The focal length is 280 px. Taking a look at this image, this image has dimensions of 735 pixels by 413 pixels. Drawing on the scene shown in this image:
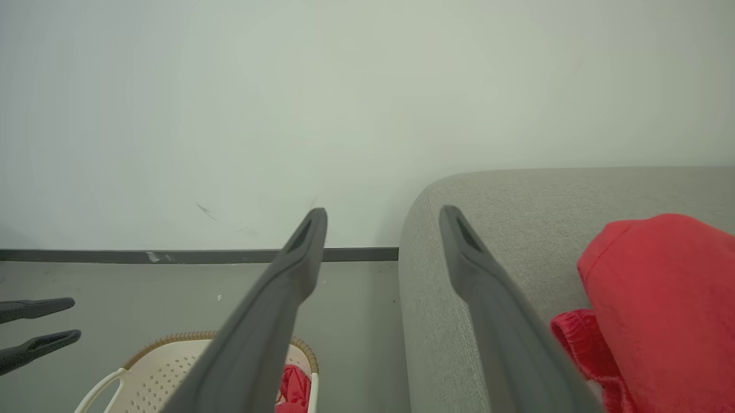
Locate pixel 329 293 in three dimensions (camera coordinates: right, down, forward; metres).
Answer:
(-0.090, 0.207, 0.661)

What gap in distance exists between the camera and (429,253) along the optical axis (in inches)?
13.34

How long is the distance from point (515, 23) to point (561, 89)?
0.143 meters

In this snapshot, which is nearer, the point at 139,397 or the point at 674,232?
the point at 674,232

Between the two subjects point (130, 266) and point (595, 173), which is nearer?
point (595, 173)

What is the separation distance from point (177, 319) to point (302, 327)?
0.930 ft

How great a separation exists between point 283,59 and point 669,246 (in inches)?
20.12

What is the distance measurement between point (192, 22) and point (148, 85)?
14.7 cm

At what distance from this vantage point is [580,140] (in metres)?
0.529

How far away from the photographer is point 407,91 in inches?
19.28

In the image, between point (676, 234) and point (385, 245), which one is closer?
point (676, 234)

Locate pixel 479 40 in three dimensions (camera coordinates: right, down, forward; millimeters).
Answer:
(174, -256, 439)

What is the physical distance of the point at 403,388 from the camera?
492 mm

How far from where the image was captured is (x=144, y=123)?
0.534 m

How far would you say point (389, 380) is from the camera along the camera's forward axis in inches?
19.88

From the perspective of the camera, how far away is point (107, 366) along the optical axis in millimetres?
525

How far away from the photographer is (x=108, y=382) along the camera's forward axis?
354mm
